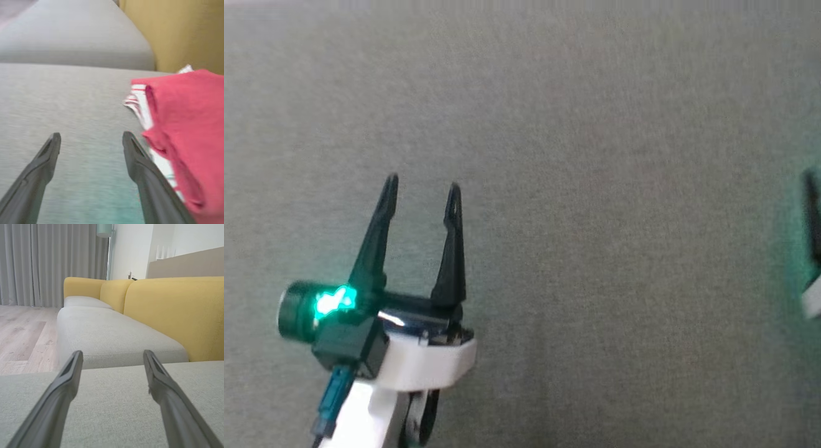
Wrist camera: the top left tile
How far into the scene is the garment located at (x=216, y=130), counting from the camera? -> It's about 14.7 cm away.
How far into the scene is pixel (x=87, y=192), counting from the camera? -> It's about 12.4 cm away.
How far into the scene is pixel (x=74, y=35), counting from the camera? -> It's about 48.7 cm away.
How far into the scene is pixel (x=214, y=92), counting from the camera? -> It's about 16.7 cm away.
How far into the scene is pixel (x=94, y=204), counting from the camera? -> It's about 11.9 cm away.
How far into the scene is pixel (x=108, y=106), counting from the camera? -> It's about 21.3 cm away.
